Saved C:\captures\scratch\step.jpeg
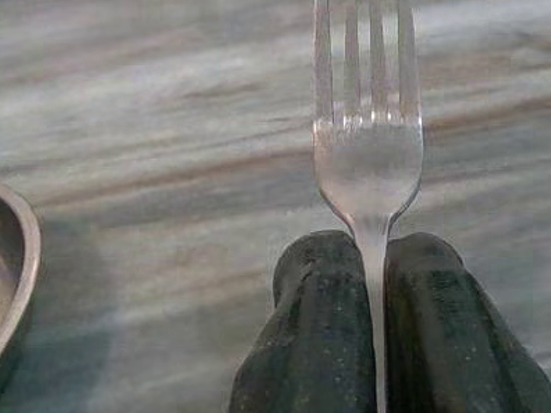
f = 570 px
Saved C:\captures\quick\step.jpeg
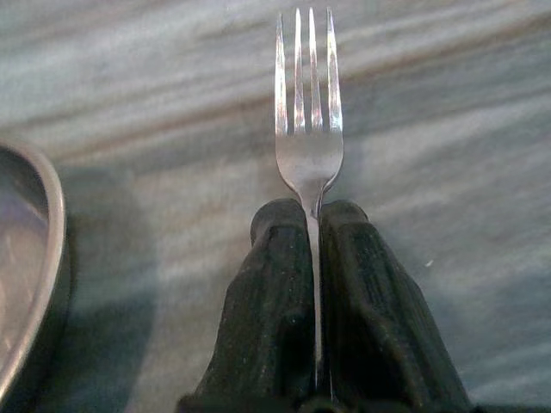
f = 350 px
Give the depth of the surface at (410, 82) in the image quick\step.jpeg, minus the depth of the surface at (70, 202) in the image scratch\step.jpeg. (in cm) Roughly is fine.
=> -10 centimetres
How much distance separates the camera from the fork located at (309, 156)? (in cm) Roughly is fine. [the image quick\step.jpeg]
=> Around 12 centimetres
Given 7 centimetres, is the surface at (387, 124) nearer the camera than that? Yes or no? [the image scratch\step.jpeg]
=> No
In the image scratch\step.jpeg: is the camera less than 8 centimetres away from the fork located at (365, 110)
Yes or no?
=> No
